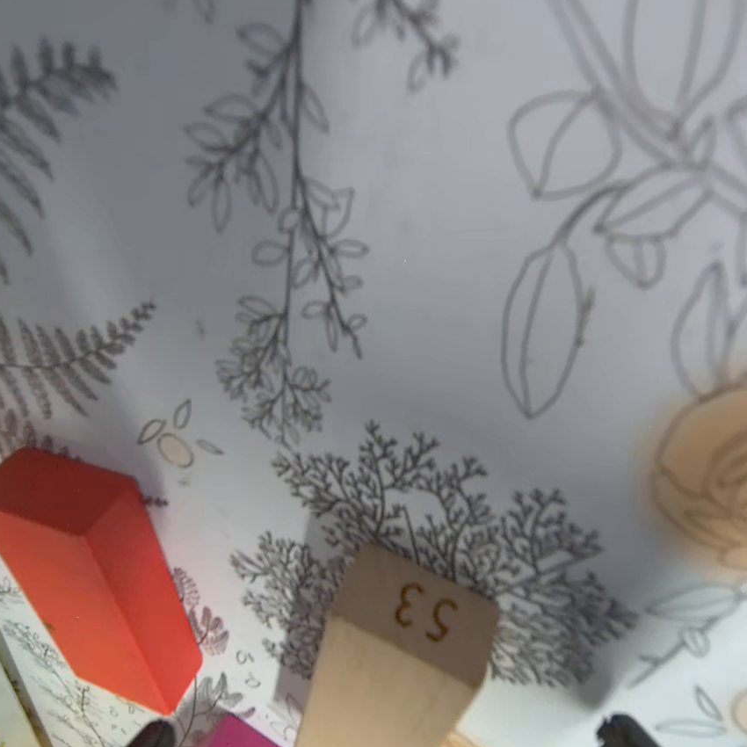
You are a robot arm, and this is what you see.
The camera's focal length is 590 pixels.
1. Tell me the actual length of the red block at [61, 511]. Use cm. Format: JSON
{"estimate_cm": 6.7}
